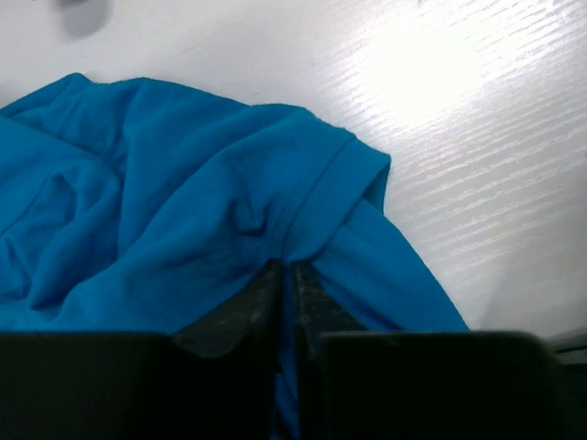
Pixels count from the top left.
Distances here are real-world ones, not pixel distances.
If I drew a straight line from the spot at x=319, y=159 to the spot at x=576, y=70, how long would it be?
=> 9.7 centimeters
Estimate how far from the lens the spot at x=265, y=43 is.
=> 16.7 centimeters
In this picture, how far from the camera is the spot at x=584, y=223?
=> 13.6 centimeters
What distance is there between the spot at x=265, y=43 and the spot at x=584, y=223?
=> 14.2 centimeters
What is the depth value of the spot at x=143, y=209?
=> 14.2 centimeters
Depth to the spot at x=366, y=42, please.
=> 15.5 centimeters
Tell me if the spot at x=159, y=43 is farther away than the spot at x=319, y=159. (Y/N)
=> Y
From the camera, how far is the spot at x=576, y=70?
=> 13.6 centimeters
